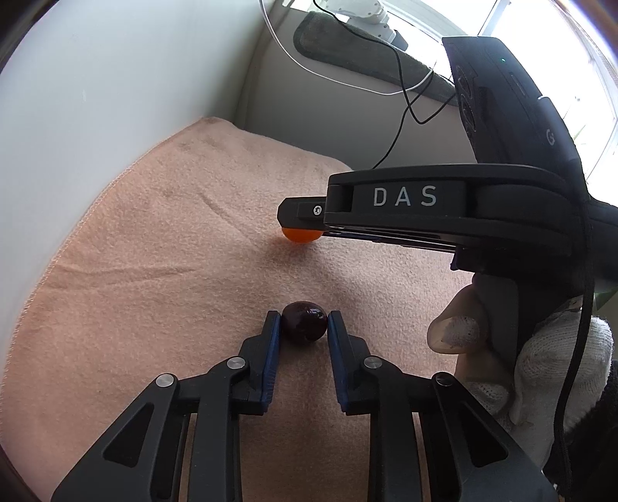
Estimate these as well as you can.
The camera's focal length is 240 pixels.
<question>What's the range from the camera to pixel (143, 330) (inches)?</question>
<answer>3.6 in</answer>
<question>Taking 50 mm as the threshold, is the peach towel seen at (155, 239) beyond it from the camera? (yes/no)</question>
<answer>yes</answer>
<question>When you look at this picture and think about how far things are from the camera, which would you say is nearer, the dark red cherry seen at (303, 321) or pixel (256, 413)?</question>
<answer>pixel (256, 413)</answer>
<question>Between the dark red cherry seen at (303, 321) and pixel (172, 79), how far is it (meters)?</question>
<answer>0.211 m</answer>
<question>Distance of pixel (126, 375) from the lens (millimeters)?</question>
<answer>75 mm</answer>
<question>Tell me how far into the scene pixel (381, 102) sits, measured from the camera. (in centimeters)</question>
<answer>31.6 cm</answer>
